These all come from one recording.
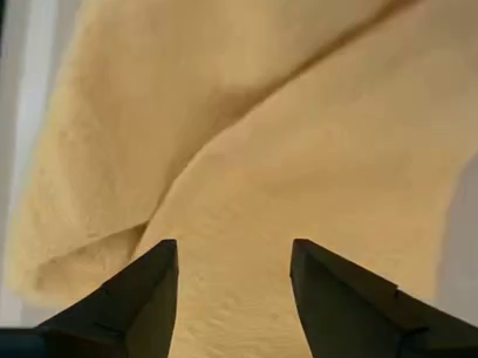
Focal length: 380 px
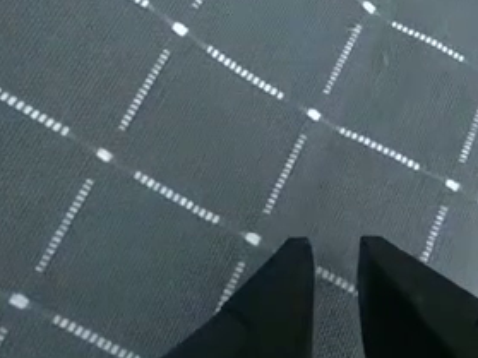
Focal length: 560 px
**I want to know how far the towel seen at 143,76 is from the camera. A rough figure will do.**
approximately 0.12 meters

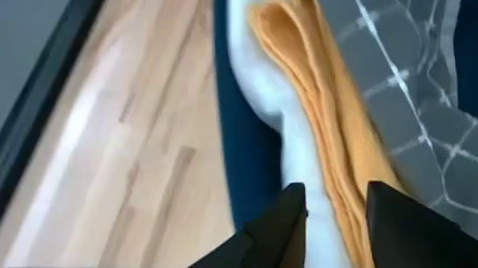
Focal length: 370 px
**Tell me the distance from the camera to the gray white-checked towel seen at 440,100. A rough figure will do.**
approximately 0.21 meters

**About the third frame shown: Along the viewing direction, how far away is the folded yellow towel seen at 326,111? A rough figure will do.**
approximately 0.21 meters

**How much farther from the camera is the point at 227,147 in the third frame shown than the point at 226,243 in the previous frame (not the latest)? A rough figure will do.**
0.11 meters

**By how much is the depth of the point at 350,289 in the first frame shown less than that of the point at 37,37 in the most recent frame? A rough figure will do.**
1.80 meters

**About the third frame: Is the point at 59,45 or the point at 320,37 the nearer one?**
the point at 320,37

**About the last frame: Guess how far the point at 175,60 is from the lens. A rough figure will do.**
approximately 0.45 meters

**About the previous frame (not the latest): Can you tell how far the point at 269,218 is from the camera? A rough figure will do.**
approximately 0.12 meters

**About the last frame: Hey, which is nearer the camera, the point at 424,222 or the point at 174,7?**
the point at 424,222

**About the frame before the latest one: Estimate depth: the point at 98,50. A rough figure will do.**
approximately 0.11 meters

